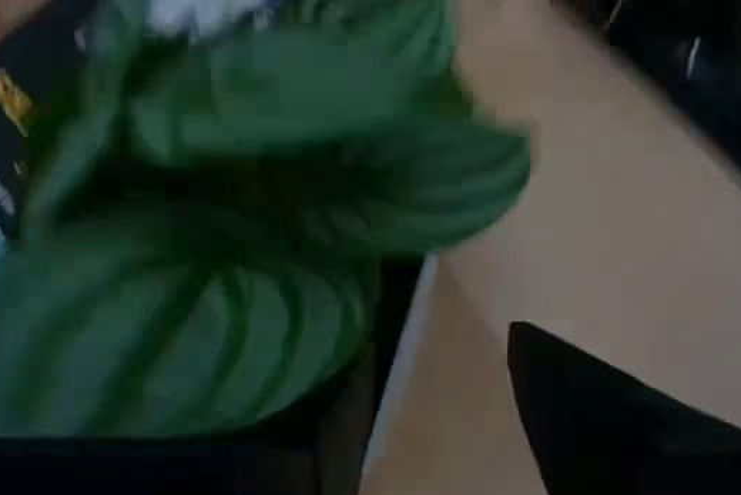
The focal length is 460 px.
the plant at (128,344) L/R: left
